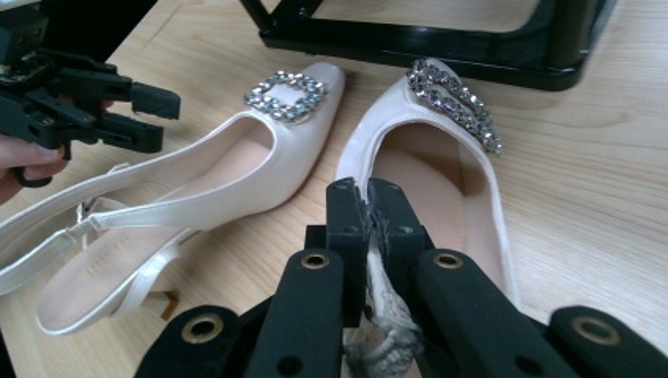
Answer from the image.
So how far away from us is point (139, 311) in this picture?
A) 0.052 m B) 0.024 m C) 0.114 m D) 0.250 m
D
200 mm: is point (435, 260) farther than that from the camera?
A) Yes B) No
B
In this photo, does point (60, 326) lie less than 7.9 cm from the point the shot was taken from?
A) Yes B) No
B
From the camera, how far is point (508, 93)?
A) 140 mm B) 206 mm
B
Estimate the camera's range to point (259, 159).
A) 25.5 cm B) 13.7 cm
A
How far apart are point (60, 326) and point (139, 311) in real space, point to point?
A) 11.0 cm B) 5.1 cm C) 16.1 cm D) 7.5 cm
D
